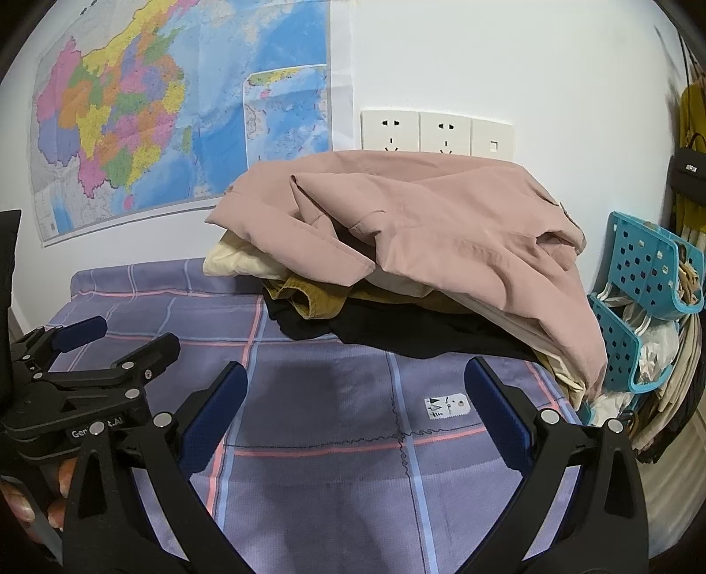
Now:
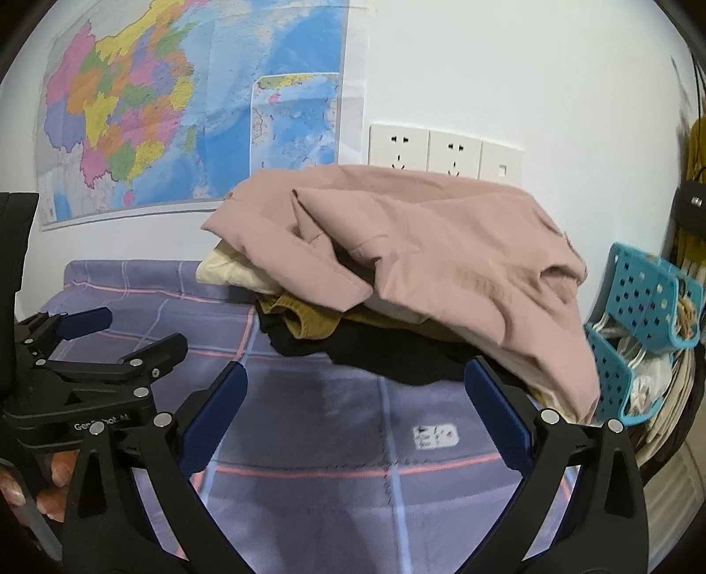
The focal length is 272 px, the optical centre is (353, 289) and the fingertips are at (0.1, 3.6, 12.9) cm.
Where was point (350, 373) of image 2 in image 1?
[358, 351]
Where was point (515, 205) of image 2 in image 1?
[507, 177]
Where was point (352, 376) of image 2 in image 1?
[361, 353]
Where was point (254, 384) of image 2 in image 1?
[266, 370]
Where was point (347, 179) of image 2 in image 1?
[342, 164]
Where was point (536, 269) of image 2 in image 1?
[531, 235]
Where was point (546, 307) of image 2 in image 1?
[546, 272]
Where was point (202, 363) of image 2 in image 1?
[213, 355]
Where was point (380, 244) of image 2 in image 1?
[377, 218]
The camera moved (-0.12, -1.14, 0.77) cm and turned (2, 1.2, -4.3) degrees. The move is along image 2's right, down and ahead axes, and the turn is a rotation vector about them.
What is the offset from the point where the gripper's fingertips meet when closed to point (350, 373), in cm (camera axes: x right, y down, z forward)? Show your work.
Match in image 1: (358, 351)
Lens distortion: too large to triangulate
Depth by eye ~ 25.9 cm
Right of the camera ~ -0.3 cm
Down from the camera ~ 8.3 cm
Offset = (right, down, depth) - fingertips = (-0.3, 8.3, 25.9) - (0.1, 3.6, 12.9) = (-0.4, 4.7, 13.0) cm
Between the fingers? no
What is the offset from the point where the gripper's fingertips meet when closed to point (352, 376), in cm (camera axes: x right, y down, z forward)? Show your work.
Match in image 1: (361, 353)
Lens distortion: too large to triangulate
Depth by eye ~ 25.7 cm
Right of the camera ~ -0.1 cm
Down from the camera ~ 8.5 cm
Offset = (right, down, depth) - fingertips = (-0.1, 8.5, 25.7) - (0.1, 3.6, 12.9) = (-0.2, 4.9, 12.8) cm
Between the fingers? no
